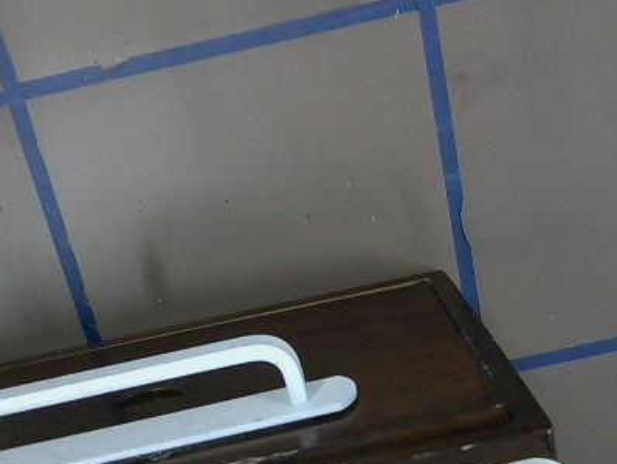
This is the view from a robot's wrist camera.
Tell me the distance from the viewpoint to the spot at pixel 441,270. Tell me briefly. That's 44 cm.
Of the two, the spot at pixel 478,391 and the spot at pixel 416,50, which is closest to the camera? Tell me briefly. Should be the spot at pixel 478,391.
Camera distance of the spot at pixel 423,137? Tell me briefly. 43 cm or so.
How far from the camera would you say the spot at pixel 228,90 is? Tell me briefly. That's 42 cm.
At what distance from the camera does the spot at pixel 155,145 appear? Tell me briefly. Somewhere near 43 cm.
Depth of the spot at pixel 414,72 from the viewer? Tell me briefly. It's 42 cm away.
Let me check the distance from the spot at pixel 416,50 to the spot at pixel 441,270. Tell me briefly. It comes to 13 cm.
